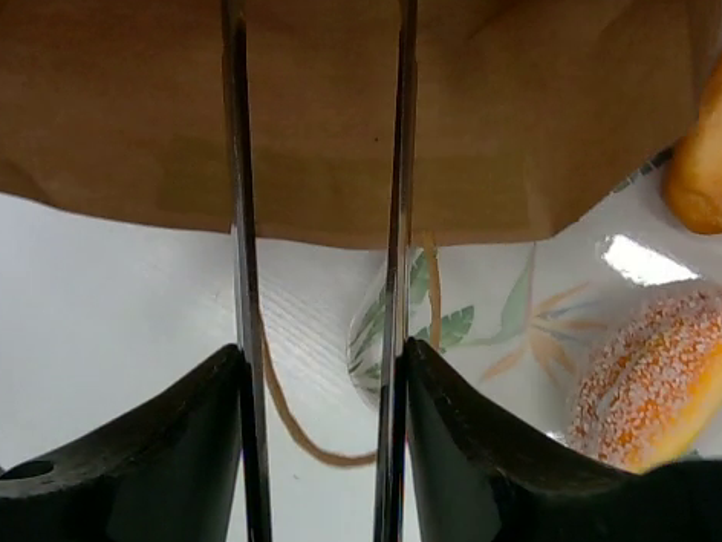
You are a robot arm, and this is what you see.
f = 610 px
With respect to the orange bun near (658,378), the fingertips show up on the left side of the frame.
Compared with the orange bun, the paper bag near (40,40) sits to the left in the photo.
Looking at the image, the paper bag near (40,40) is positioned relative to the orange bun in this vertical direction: up.
